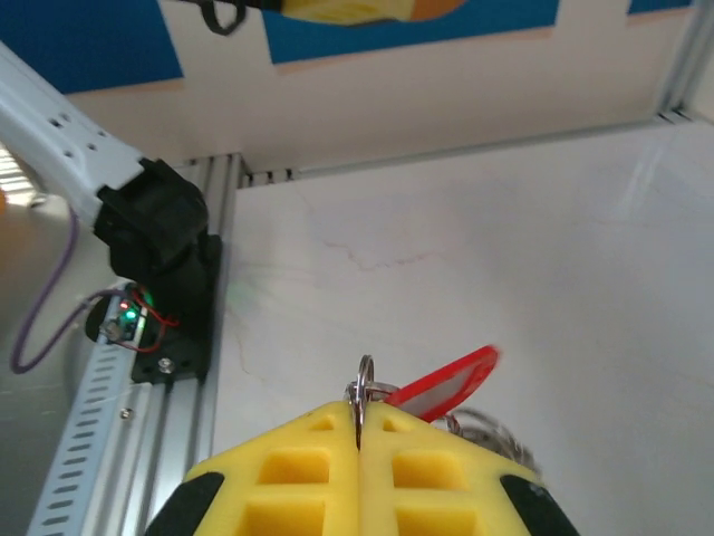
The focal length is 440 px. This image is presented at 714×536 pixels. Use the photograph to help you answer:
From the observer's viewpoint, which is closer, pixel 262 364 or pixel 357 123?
pixel 262 364

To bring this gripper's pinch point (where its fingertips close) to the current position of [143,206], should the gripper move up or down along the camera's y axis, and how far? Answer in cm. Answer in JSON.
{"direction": "up", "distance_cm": 8.4}

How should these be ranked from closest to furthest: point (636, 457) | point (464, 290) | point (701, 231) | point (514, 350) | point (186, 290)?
point (636, 457) < point (514, 350) < point (186, 290) < point (464, 290) < point (701, 231)

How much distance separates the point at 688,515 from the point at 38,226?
0.757 meters

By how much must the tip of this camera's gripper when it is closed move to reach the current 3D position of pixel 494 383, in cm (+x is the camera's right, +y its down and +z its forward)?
(11.7, 6.4, 27.6)

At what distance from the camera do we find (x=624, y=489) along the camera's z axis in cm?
30.3

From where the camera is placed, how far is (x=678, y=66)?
27.29 inches

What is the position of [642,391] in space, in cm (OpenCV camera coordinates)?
(23.3, 10.0, 35.3)

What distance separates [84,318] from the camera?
18.25 inches

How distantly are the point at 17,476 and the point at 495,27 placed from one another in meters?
0.747

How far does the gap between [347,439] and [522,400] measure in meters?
0.324

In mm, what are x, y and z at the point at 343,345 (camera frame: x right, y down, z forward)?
(-11, 73, 412)

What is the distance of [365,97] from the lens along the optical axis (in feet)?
2.186

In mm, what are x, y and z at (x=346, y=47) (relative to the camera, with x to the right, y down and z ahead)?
(-12, -308, 611)

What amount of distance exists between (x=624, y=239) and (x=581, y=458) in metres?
0.271

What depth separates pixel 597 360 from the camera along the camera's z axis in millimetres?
377

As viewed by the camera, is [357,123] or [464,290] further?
[357,123]

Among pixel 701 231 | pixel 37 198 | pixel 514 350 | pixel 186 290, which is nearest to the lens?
pixel 514 350

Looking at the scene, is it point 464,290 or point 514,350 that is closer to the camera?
point 514,350

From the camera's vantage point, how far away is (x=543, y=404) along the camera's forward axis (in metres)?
0.352

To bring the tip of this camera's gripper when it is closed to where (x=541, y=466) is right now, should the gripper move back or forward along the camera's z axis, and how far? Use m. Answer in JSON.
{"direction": "forward", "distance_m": 0.224}

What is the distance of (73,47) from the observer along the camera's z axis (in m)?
0.562

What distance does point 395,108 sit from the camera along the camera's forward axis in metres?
0.685

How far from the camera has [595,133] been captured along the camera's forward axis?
70.1cm

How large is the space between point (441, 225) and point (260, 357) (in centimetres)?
26.4

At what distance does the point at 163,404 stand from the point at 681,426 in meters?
0.420

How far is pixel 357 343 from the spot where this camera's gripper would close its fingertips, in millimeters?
320
